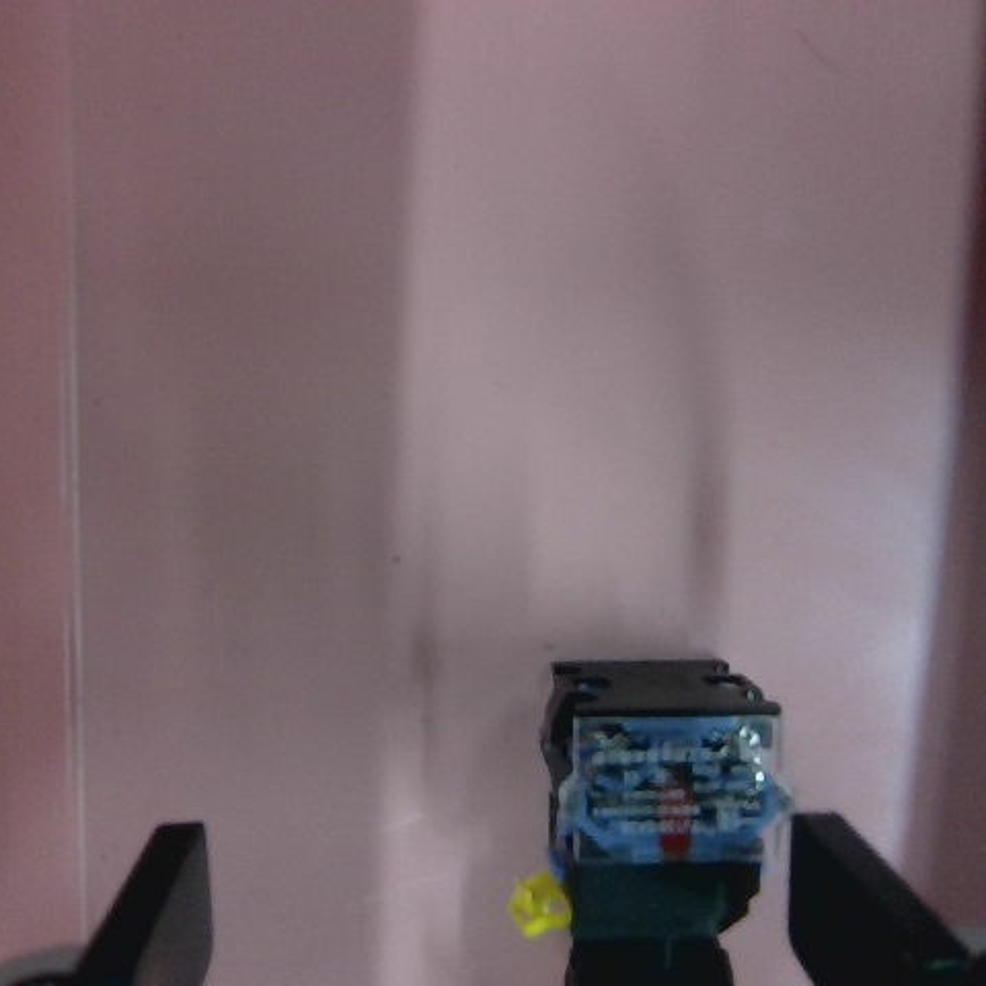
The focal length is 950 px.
Input: Whether the button located at <664, 789> is to the gripper's right.
Output: yes
